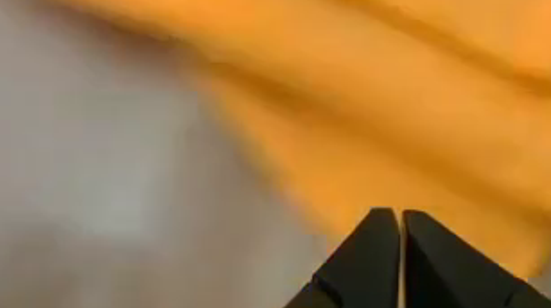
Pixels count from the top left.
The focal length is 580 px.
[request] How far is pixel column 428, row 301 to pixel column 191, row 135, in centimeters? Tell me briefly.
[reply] distance from pixel column 428, row 301 to pixel column 191, row 135 is roughly 14.9 cm
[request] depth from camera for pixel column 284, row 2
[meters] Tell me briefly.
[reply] The camera sees pixel column 284, row 2 at a depth of 0.234 m.
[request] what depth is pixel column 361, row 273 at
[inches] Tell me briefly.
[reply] The z-distance from the camera to pixel column 361, row 273 is 3.0 in.
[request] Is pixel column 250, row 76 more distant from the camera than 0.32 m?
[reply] nope
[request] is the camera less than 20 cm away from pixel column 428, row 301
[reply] yep
